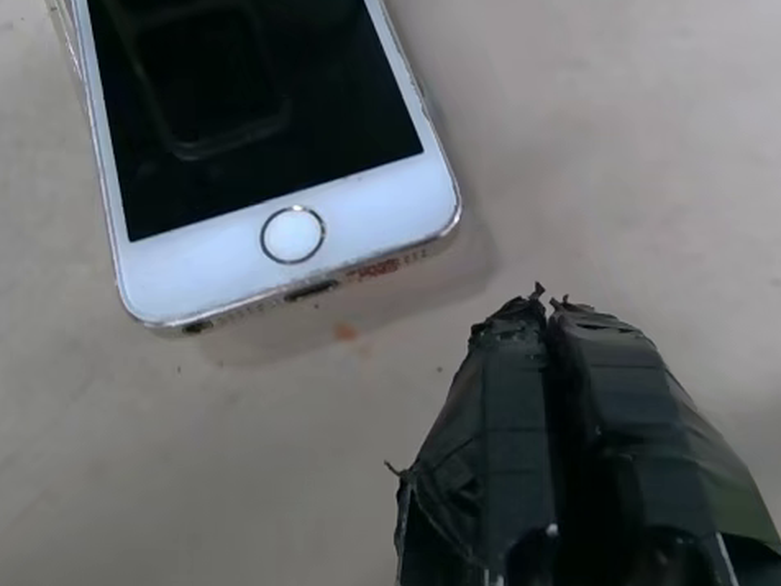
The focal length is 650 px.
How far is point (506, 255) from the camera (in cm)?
12.9
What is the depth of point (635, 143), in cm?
14.1
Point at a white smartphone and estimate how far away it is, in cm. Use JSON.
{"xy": [276, 173], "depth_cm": 11.9}
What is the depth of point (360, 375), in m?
0.120
